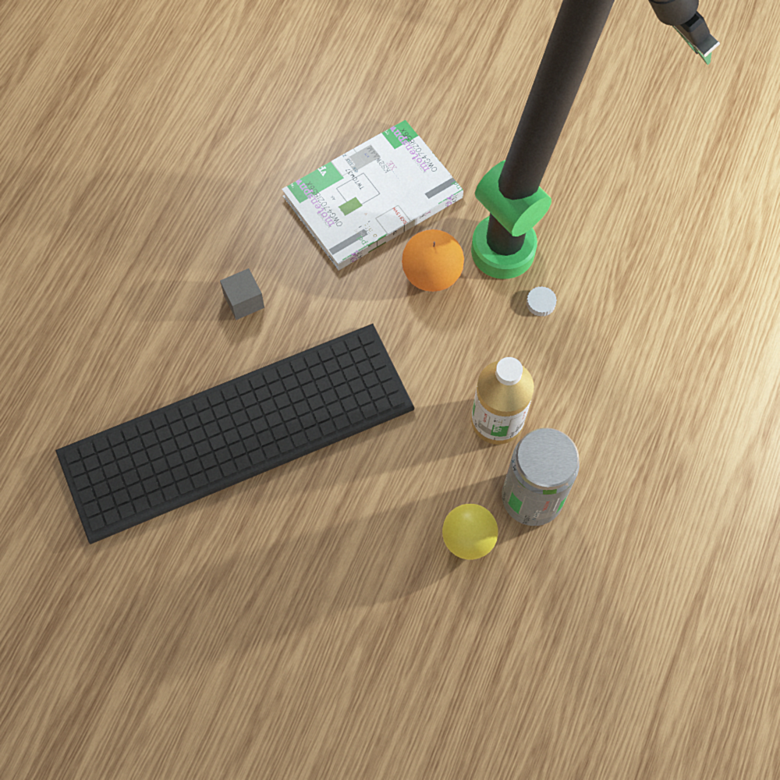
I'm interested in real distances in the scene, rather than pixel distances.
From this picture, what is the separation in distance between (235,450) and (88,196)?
441mm

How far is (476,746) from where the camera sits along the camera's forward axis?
4.512 feet

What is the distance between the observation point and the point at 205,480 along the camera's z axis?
4.857 feet

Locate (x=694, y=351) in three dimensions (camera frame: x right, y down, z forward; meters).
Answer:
(0.399, -0.051, 1.573)

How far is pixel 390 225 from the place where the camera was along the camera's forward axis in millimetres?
1623

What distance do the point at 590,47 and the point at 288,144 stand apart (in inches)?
22.16

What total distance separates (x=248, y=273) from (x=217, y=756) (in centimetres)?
60.3

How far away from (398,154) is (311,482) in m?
0.485

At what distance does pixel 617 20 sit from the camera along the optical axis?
1.785 m

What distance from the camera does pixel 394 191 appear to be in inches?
64.73

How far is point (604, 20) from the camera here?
1.230m

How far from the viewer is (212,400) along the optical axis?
4.995 feet

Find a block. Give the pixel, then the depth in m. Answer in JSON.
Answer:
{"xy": [242, 293], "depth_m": 1.555}

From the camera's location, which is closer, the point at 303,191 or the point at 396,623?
the point at 396,623

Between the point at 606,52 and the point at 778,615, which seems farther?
the point at 606,52

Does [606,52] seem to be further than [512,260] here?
Yes

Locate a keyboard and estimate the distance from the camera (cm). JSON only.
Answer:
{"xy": [232, 432], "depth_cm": 150.6}

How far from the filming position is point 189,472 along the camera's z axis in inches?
58.44

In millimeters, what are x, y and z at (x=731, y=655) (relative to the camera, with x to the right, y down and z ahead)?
(403, 313, 1418)
